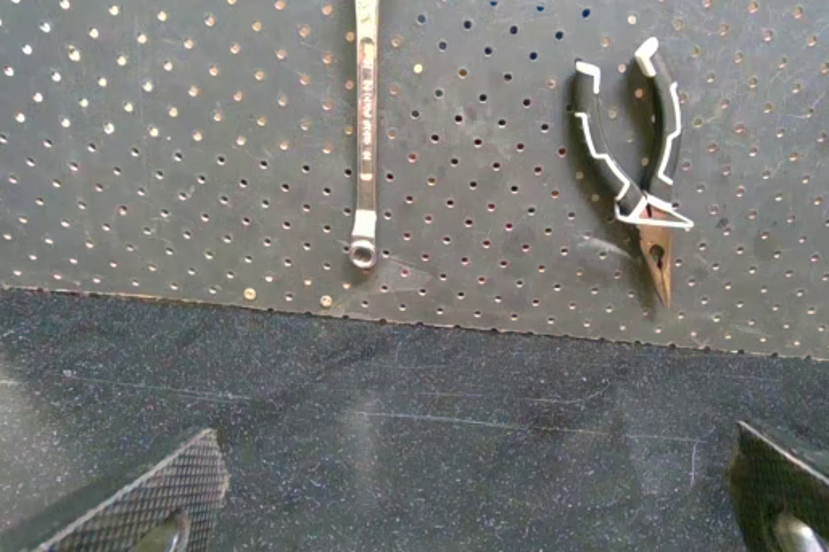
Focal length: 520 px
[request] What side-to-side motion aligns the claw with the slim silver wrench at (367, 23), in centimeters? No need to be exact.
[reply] 6 to the left
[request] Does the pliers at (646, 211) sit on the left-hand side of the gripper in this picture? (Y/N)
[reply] N
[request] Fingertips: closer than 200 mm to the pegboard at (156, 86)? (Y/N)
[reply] N
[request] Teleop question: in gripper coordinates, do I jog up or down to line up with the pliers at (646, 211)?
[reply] down
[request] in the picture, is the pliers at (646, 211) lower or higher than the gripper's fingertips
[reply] higher
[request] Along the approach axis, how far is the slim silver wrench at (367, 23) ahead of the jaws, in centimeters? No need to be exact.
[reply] 23
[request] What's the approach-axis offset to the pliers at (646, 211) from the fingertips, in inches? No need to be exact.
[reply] 9
